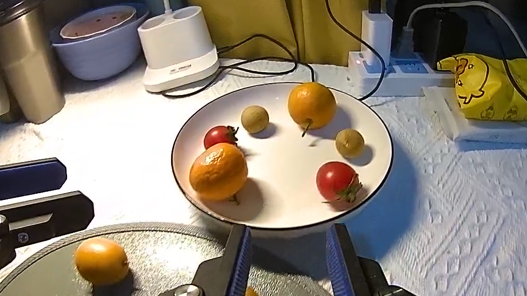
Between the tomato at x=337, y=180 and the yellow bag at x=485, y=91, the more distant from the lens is the yellow bag.
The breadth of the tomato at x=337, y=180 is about 3.1 cm.
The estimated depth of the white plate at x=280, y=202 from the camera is 23.7 cm.
